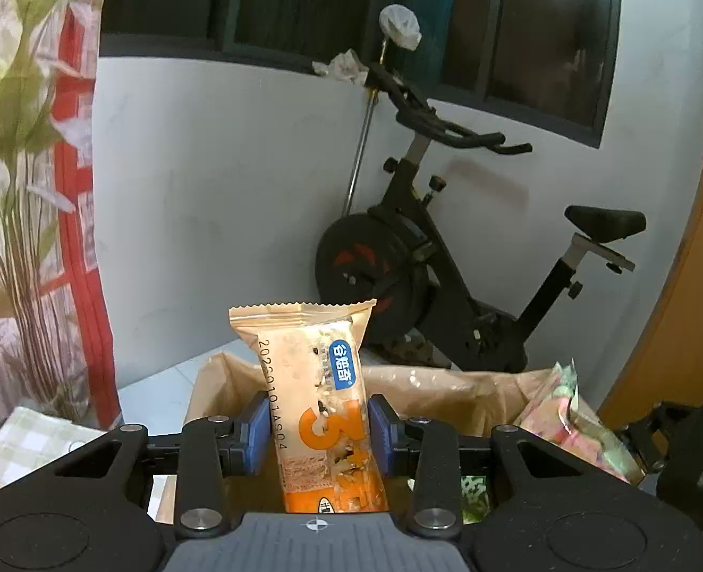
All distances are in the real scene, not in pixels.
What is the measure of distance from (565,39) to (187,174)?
1.368 m

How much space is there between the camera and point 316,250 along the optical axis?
1.598 m

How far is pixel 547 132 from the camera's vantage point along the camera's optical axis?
115.0 cm

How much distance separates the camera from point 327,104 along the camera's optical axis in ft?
4.436

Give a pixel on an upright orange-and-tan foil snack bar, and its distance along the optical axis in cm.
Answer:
[319, 405], 13.4 cm

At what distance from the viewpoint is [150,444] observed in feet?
0.280

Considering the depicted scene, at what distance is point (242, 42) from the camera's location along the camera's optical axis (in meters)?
1.103

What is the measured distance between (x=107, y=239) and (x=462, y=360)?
1120mm

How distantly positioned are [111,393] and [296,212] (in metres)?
0.933

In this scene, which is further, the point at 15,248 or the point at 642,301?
the point at 642,301

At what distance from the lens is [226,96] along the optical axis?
102.1cm

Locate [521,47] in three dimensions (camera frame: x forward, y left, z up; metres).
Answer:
(1.211, -0.656, 0.900)

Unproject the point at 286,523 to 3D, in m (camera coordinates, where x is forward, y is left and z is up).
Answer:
(0.057, 0.010, -0.039)

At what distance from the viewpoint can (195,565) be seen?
1.75 inches

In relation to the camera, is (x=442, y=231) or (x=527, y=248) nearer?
(x=527, y=248)

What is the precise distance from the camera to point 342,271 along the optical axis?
4.784 ft

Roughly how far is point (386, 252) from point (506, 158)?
54.2 cm

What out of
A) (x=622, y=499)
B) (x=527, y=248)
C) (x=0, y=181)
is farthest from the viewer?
(x=527, y=248)
